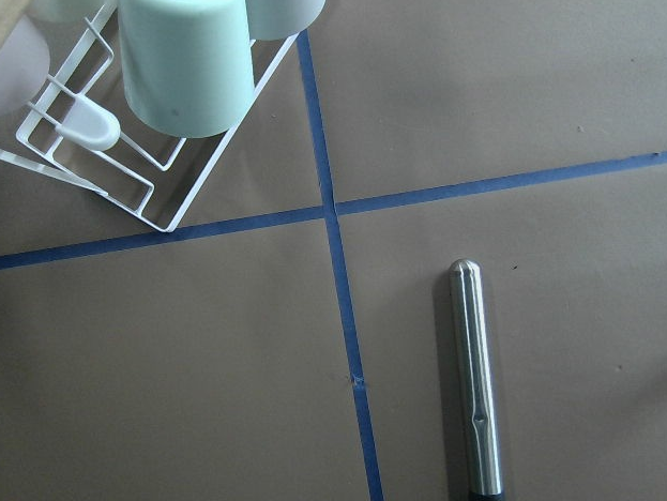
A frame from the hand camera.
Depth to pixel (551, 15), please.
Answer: 15.5 in
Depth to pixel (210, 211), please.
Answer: 14.9 in
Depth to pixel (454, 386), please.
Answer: 15.1 in
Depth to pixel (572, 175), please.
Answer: 15.5 in
